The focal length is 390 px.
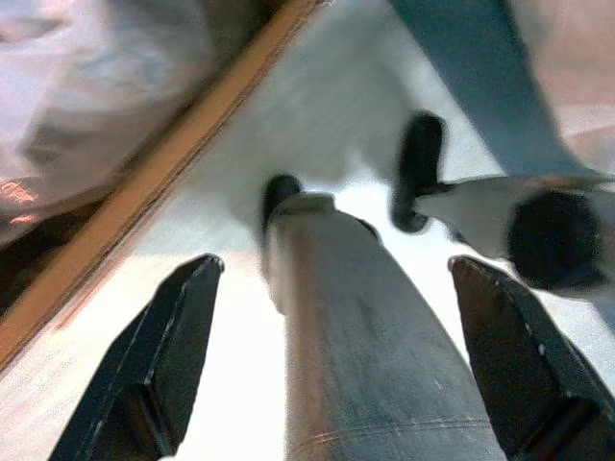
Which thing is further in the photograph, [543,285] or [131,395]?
[543,285]

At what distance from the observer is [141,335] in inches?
2.97

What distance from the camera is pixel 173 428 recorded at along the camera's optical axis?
0.075 meters

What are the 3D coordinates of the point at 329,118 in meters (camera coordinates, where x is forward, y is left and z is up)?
(0.591, -0.028, 0.167)

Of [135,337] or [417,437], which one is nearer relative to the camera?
[135,337]

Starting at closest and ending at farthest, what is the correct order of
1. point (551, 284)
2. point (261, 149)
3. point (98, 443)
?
point (98, 443) → point (551, 284) → point (261, 149)

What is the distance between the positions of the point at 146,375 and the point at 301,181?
0.542m

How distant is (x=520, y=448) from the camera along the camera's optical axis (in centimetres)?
7.6

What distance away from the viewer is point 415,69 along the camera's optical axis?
0.594m

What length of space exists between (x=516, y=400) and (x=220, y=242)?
0.546 m

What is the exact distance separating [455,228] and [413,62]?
294mm

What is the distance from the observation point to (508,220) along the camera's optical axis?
1.081ft

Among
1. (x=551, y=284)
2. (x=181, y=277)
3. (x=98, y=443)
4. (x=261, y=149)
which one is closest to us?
(x=98, y=443)

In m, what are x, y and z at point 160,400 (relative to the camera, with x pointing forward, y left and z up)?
(0.071, 0.027, -0.031)

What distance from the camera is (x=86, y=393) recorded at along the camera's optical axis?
0.217ft

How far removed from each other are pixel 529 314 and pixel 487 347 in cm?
1.5

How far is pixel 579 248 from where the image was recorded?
0.261m

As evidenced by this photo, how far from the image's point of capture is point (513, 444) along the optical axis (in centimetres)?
7.9

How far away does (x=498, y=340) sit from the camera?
0.087 meters

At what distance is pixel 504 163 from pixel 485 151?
0.058m

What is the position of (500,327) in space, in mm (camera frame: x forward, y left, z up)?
(87, -42, -22)

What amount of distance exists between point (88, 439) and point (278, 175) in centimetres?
54.4

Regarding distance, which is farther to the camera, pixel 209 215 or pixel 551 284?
pixel 209 215
